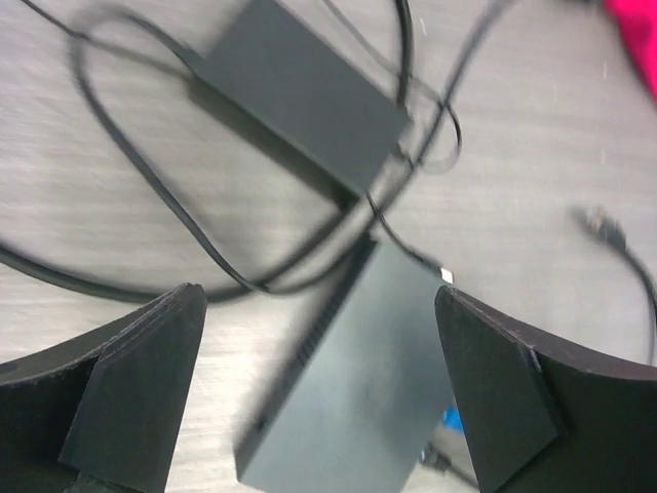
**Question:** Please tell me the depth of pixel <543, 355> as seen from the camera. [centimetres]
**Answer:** Around 8.2 centimetres.

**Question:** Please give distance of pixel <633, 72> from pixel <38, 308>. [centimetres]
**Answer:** Around 42.9 centimetres.

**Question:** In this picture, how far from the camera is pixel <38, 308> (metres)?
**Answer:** Around 0.206 metres.

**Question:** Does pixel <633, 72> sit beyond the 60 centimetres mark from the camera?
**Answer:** No.

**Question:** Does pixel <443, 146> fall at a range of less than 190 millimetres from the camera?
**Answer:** No.

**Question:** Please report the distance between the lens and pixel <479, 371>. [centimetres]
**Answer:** Around 10.8 centimetres.

